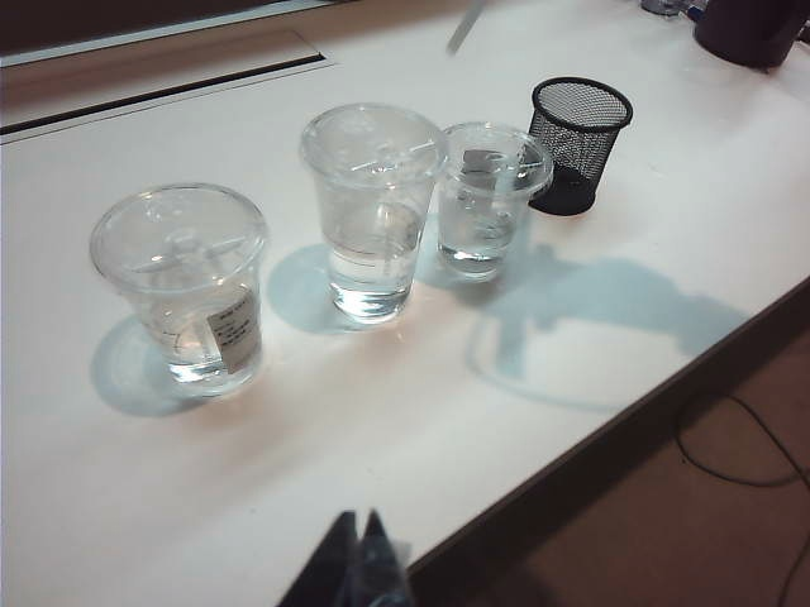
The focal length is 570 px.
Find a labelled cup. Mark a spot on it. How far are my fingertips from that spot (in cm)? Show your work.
Where the fingertips would meet: pixel (359, 535), depth ≈ 9.5 cm
Labelled cup: pixel (179, 247), depth ≈ 32.3 cm
Forward = object depth - fingertip depth = 32.3 - 9.5 = 22.8 cm
Right of the fingertips ≈ -12.4 cm
Down from the fingertips ≈ -7.0 cm
Straight-line distance = √(forward² + right² + down²) = √(22.8² + (-12.4)² + (-7.0)²) = 26.9 cm
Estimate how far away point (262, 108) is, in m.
0.647
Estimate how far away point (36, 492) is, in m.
0.347
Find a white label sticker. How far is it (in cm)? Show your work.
Location: (234, 328)
Edge pixels: (216, 341), (257, 325)
Size in the image = √((257 - 216)² + (341 - 325)²) = 44 px
Real size ≈ 2.9 cm
Distance = focal length × real size / size in the image = 570 × 2.9 / 44 = 37.6 cm
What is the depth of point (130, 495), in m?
0.351
